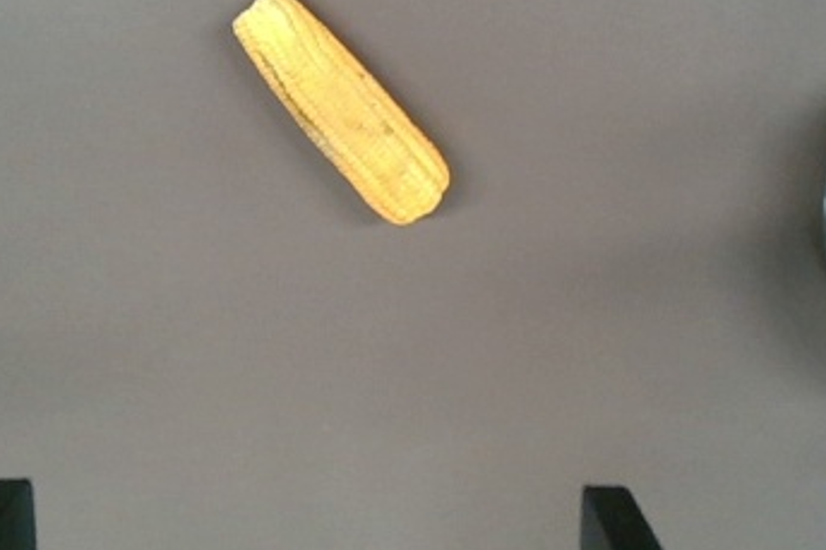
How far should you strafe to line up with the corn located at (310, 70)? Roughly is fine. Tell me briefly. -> Maybe 1 inch to the left.
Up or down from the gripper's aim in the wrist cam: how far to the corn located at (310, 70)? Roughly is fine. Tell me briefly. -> That's 3 inches up, gripper frame.
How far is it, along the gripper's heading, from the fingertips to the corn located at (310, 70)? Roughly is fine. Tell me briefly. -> It's 14 inches.
